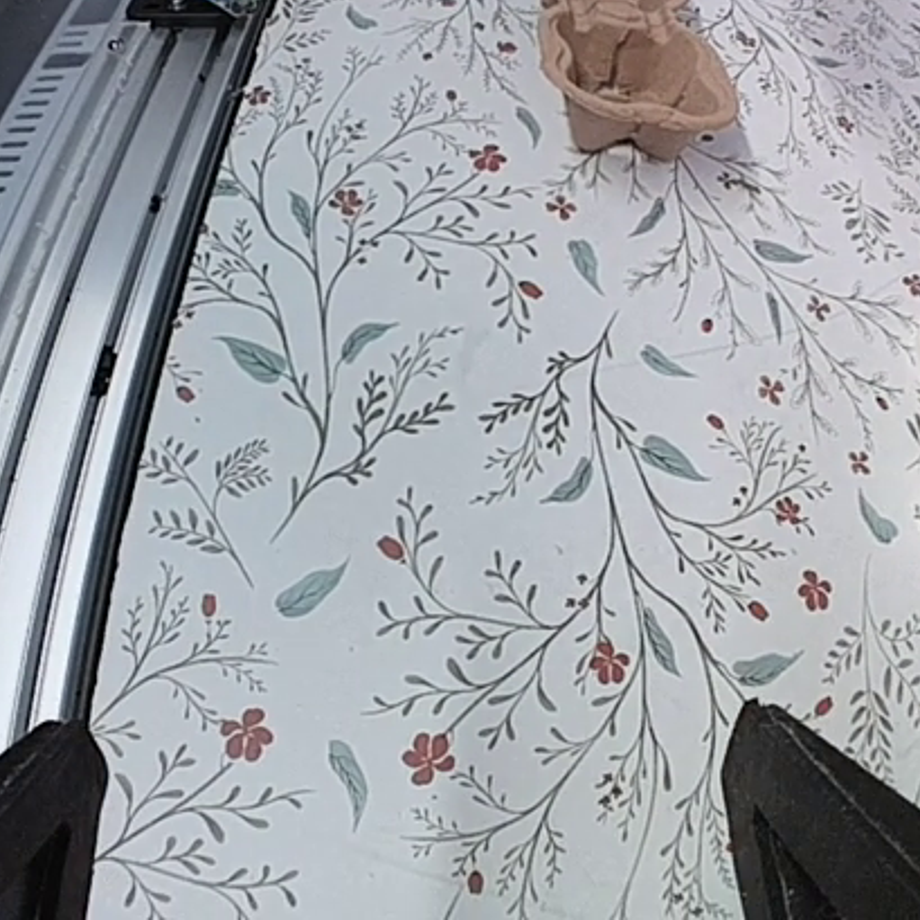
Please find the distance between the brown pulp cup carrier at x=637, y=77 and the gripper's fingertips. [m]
0.401 meters.

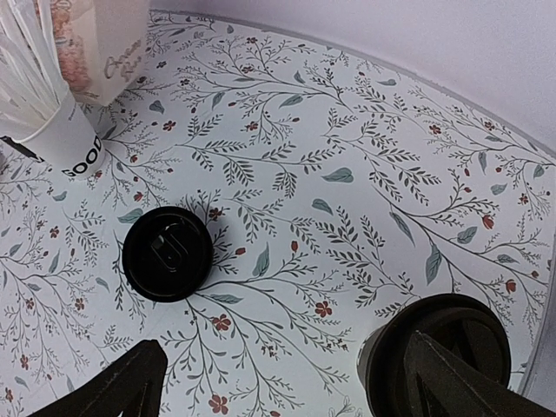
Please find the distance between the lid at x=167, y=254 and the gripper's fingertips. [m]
0.205 meters.

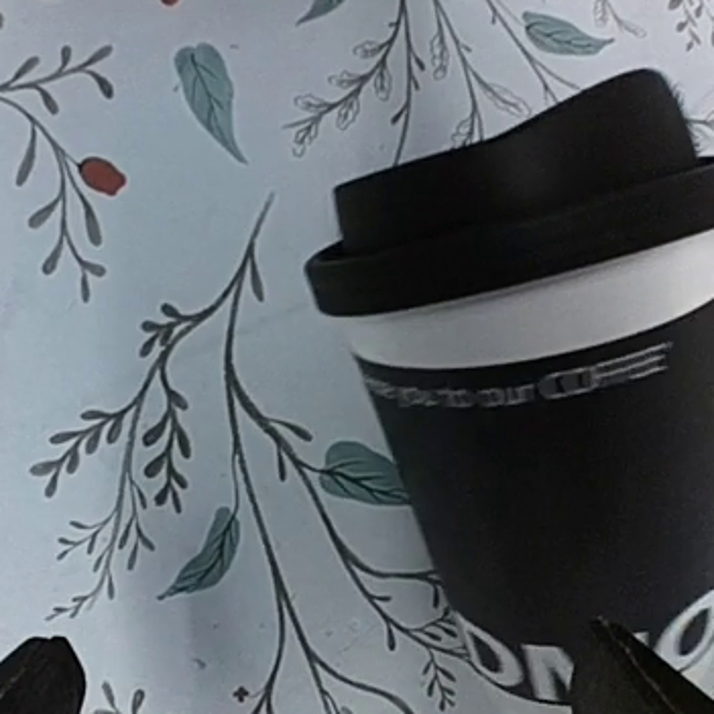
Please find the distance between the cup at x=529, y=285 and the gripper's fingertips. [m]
0.064 meters.

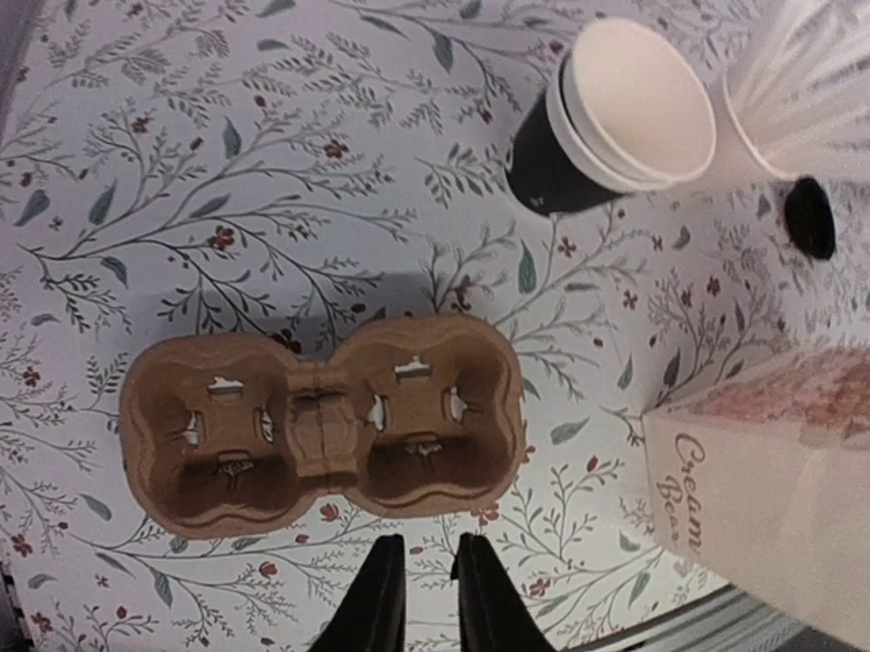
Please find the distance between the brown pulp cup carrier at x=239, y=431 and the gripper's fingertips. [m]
0.192 meters.

